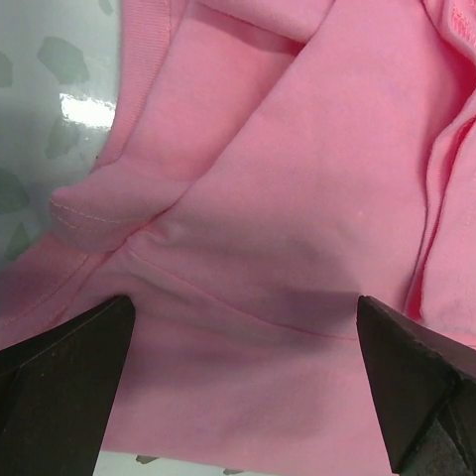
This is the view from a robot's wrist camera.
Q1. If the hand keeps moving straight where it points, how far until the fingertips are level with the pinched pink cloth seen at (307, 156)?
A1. 38 mm.

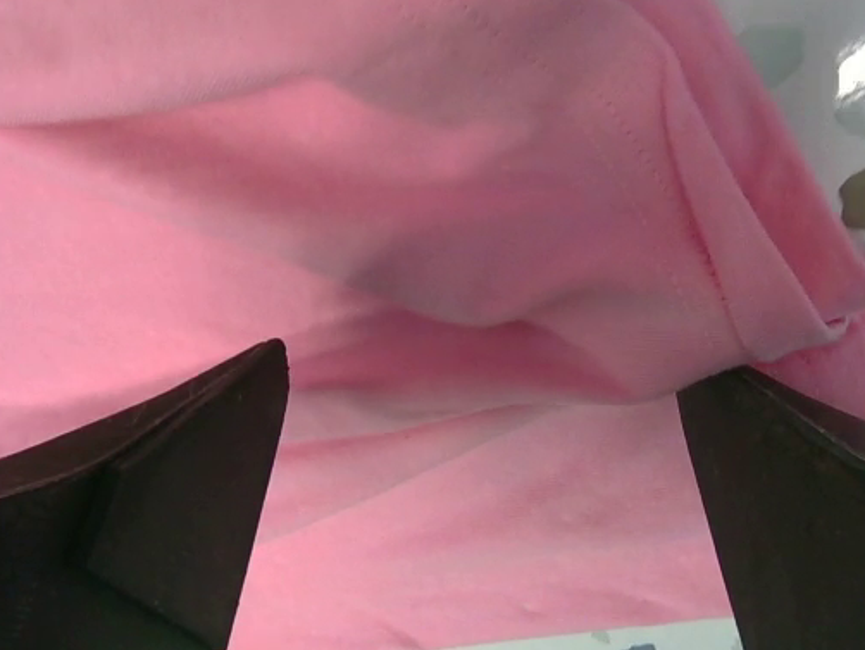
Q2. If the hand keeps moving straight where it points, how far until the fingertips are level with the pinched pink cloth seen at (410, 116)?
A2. 27 mm.

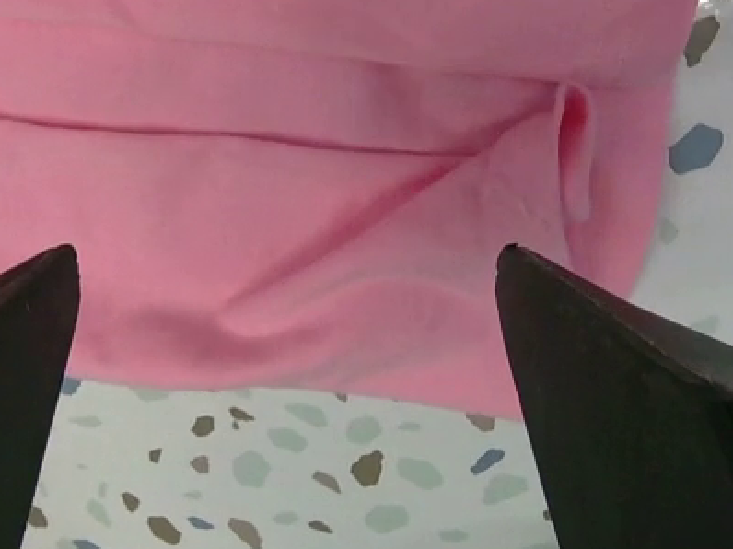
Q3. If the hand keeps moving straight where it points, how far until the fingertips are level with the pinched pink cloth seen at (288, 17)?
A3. 88 mm.

